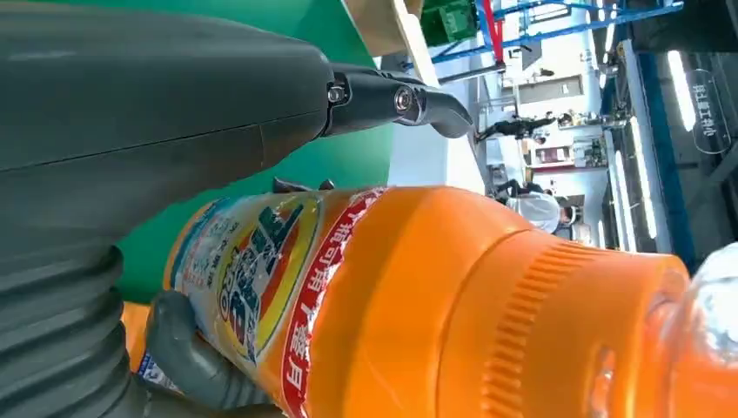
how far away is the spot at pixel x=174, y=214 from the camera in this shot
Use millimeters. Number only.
384

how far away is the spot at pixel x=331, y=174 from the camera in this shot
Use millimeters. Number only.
676

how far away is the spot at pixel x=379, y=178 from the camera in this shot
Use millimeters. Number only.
882

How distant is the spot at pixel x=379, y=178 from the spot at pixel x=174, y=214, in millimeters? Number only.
550

